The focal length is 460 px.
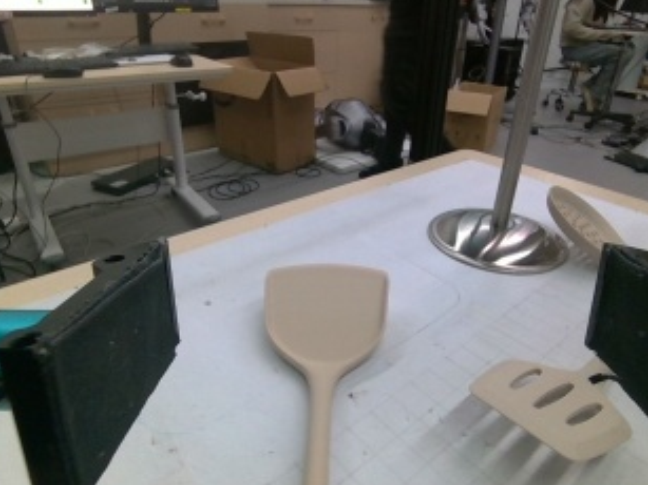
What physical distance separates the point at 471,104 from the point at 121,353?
2.83m

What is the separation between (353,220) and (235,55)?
7.697ft

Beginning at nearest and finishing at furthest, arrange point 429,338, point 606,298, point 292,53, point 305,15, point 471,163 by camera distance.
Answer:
1. point 606,298
2. point 429,338
3. point 471,163
4. point 292,53
5. point 305,15

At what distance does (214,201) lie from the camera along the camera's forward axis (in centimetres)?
210.5

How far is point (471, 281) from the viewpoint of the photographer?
427 mm

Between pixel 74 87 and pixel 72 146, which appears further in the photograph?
pixel 72 146

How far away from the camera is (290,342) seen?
1.101 ft

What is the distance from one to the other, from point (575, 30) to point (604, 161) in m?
1.27

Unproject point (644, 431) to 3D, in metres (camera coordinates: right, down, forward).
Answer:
(0.202, 0.119, 0.281)

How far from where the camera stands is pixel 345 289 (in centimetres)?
36.8

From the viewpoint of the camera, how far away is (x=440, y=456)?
266 mm

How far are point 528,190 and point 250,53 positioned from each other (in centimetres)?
229.9

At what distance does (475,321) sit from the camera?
0.38 metres

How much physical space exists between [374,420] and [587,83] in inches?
163.23

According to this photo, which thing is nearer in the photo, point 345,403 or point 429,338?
point 345,403

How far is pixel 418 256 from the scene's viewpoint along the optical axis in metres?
0.47

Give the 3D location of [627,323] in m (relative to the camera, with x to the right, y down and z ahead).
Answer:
(0.056, 0.015, 0.083)

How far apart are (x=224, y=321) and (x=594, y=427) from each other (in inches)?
10.35

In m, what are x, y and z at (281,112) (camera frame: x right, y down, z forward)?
(-0.207, -0.640, 2.258)

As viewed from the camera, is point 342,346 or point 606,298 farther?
point 342,346

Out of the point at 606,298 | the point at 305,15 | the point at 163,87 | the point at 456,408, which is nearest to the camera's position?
the point at 606,298

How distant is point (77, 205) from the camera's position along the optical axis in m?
2.06

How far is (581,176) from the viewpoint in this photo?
2.53 metres
